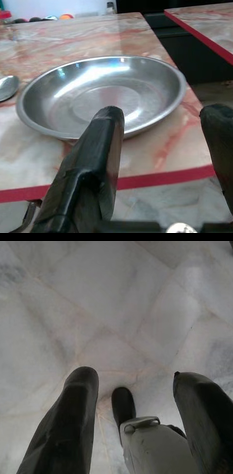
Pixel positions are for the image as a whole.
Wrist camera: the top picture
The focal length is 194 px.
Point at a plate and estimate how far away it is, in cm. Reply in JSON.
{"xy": [101, 94], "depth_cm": 25.7}
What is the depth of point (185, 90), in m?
0.203
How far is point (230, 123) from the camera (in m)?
0.072
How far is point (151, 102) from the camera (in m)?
0.234
